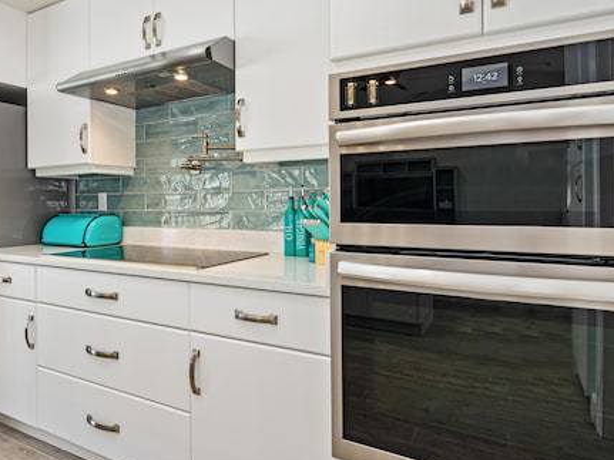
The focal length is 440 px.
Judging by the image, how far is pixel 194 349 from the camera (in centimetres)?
151

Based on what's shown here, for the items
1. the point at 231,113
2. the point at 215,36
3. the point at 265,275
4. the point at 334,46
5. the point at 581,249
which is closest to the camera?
the point at 581,249

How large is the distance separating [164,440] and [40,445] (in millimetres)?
854

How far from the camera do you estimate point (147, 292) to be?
5.24 feet

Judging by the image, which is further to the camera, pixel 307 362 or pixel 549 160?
pixel 307 362

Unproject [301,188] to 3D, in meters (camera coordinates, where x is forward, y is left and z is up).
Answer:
(1.99, 0.03, 0.19)

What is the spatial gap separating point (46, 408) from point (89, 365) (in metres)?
0.38

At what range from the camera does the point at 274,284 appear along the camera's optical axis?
136cm

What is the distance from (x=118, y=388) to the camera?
1.69 m

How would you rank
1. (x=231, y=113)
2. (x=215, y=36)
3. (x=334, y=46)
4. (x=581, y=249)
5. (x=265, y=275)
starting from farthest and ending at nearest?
(x=231, y=113), (x=215, y=36), (x=265, y=275), (x=334, y=46), (x=581, y=249)

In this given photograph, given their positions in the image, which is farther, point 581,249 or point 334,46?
point 334,46

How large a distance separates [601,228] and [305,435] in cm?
94

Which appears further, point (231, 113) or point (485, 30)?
point (231, 113)

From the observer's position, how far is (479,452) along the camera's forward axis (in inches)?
44.2

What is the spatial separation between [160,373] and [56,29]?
187 centimetres

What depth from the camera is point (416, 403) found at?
3.86 feet

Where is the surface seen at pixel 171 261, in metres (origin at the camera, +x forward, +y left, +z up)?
(1.75, 0.55, -0.13)

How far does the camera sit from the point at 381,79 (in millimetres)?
1159

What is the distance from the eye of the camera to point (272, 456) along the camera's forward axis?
1.40 metres

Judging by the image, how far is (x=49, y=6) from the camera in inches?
86.7

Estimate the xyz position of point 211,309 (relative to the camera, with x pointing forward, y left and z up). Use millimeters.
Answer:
(1475, 324, -266)

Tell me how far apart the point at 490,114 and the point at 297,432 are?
1029mm

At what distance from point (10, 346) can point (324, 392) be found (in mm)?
1602
